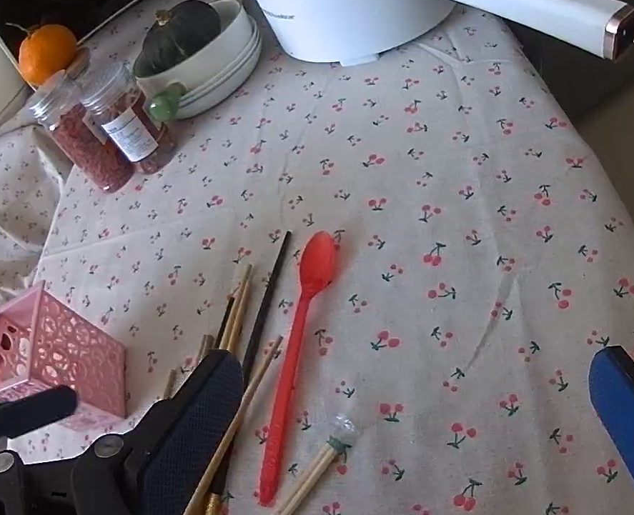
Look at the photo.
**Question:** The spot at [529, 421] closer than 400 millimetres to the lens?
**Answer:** yes

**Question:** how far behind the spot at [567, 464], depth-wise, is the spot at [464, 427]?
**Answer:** 37 millimetres

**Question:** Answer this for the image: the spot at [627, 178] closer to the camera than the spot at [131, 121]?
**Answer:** no

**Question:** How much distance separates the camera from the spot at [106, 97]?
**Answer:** 380 millimetres

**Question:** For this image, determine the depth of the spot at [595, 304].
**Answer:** 216 millimetres

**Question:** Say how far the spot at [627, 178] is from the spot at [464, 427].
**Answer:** 565 millimetres

